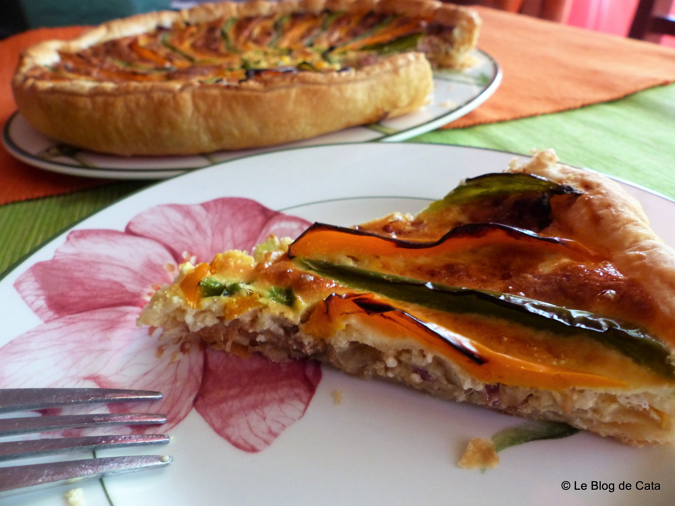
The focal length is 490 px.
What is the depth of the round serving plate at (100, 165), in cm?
34.9
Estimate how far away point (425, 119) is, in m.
0.34
